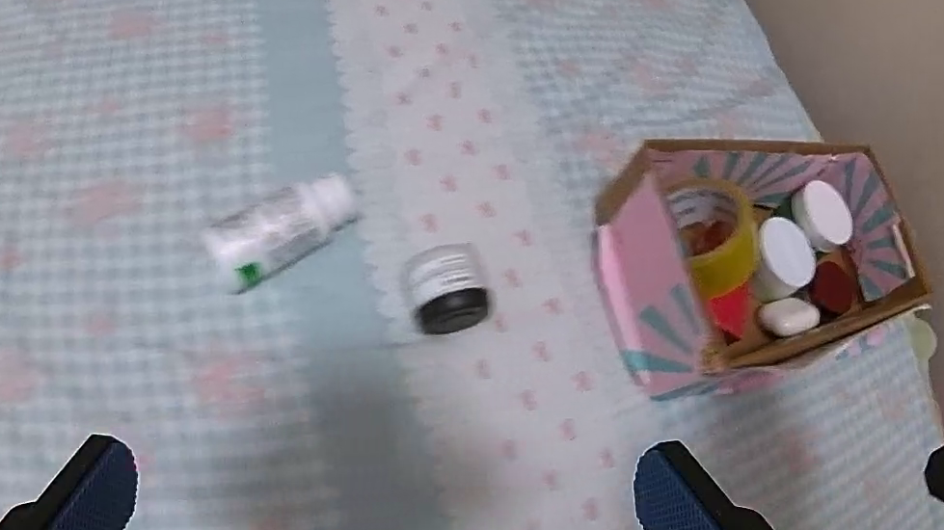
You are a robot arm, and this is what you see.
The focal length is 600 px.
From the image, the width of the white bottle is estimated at 51 mm.
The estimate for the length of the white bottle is 122 mm.
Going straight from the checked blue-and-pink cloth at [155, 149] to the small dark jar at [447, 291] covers 288 mm.
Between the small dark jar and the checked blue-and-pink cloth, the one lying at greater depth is the checked blue-and-pink cloth.
